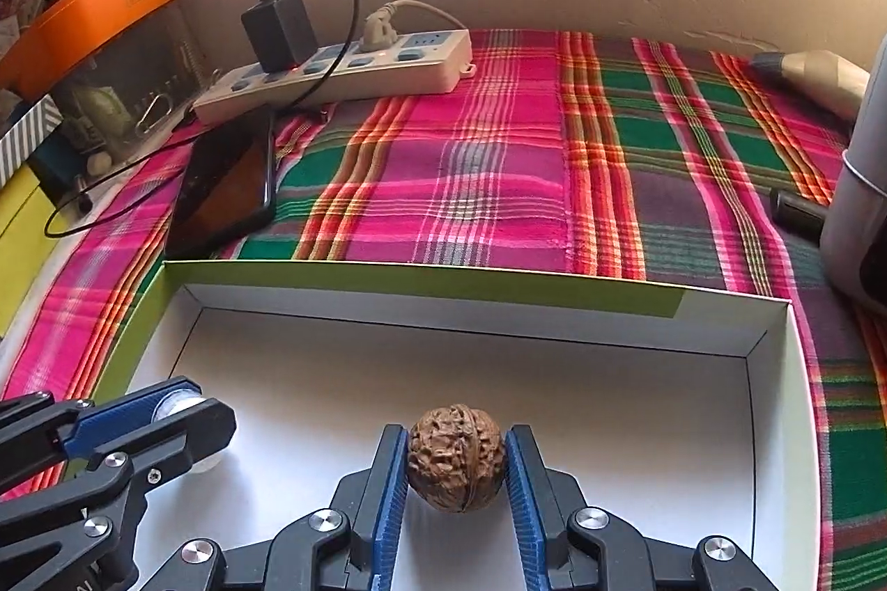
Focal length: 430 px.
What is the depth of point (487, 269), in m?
0.125
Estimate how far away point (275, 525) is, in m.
0.126
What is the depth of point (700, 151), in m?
0.200
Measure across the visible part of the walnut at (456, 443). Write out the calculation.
Physical size ≈ 3.1 cm
Edges: (456, 404), (456, 512)
Size in pixels = 512 - 404 = 108 px
